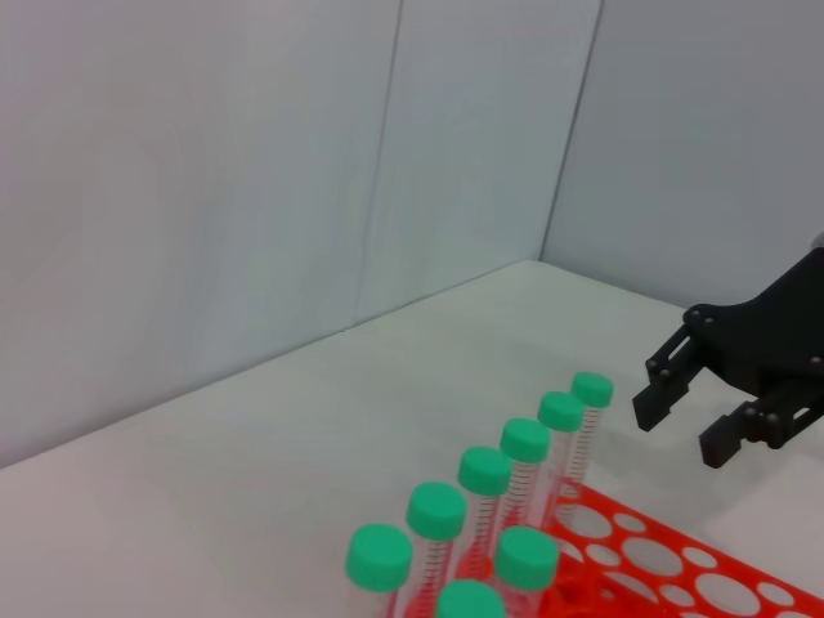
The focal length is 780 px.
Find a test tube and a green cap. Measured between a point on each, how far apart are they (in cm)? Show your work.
Test tube: pixel (484, 470), depth ≈ 31.1 cm
Green cap: pixel (528, 554), depth ≈ 27.1 cm
Gap across the image ≈ 2.3 cm
Depth gap = 31.1 − 27.1 = 4.0 cm
Straight-line distance = √(gap across the image² + depth gap²) = √(2.3² + 4.0²) = 4.6 cm
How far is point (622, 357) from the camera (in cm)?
75.0
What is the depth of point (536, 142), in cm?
89.4
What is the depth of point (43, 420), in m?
0.461
